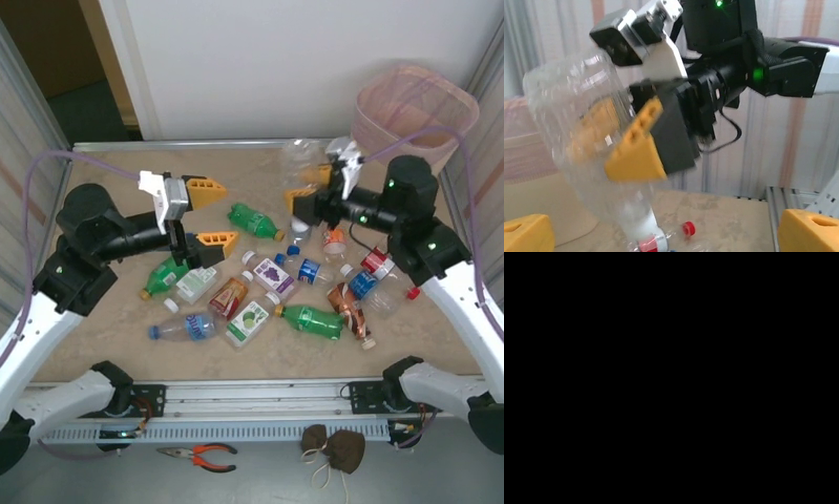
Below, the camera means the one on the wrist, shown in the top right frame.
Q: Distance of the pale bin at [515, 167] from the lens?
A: It's roughly 508 millimeters from the lens.
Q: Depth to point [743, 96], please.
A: Around 735 millimeters.
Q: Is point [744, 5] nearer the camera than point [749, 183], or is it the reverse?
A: Point [744, 5] is nearer.
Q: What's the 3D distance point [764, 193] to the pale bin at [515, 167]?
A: Around 671 millimeters.
